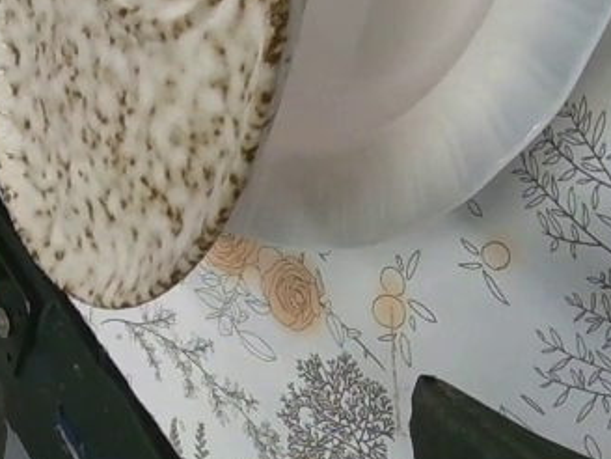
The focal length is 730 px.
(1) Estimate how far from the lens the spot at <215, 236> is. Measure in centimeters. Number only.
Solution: 15.0
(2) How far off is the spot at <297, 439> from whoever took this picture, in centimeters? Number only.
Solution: 27.3
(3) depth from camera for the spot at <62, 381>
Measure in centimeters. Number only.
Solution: 40.1
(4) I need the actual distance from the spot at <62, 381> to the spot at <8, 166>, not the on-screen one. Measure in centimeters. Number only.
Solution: 22.4
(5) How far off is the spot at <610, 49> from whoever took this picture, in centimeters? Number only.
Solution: 18.6
